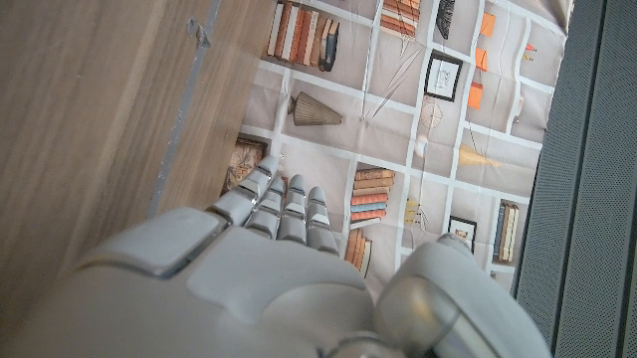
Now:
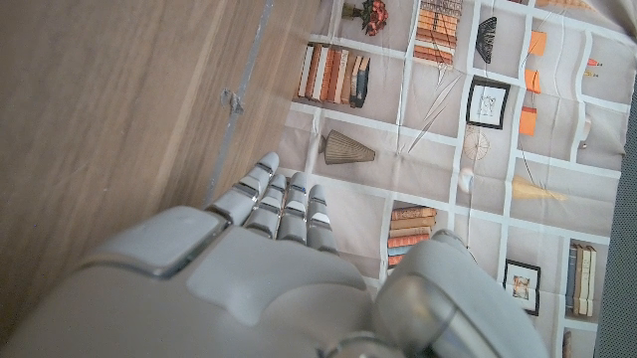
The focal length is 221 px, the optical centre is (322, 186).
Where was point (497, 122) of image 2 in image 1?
[449, 95]
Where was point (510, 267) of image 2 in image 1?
[453, 222]
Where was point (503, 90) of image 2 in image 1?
[456, 66]
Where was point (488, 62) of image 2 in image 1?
[445, 37]
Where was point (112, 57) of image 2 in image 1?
out of view
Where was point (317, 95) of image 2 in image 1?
[286, 56]
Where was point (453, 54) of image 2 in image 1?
[415, 26]
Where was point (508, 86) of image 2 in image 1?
[460, 62]
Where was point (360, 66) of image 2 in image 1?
[330, 29]
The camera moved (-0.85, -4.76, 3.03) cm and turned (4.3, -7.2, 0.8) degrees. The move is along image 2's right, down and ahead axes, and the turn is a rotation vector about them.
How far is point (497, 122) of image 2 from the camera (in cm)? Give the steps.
Match in image 1: (449, 95)
Lens distortion: small, but non-square pixels can throw off triangulation
Estimated depth ≈ 55.1 cm
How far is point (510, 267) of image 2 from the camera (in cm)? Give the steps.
Match in image 1: (453, 222)
Lens distortion: small, but non-square pixels can throw off triangulation
Estimated depth ≈ 53.4 cm
